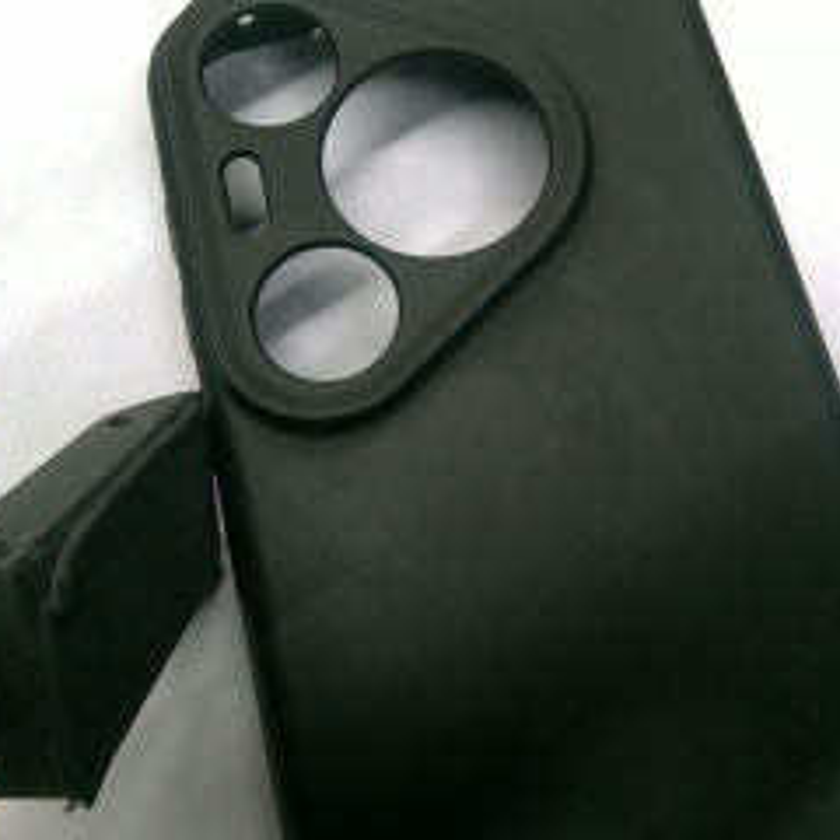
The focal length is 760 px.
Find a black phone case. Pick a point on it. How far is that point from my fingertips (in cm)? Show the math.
Where the fingertips would meet: at (536, 433), depth ≈ 11.2 cm
Black phone case: at (589, 638), depth ≈ 8.6 cm
Forward = object depth − fingertip depth = 8.6 − 11.2 = -2.6 cm
Right of the fingertips ≈ 0.4 cm
Down from the fingertips ≈ 2.3 cm
Total distance = √(forward² + right² + down²) = √((-2.6)² + 0.4² + 2.3²) = 3.5 cm
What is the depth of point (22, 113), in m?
0.113
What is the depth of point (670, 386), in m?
0.092
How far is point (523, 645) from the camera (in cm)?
8.6
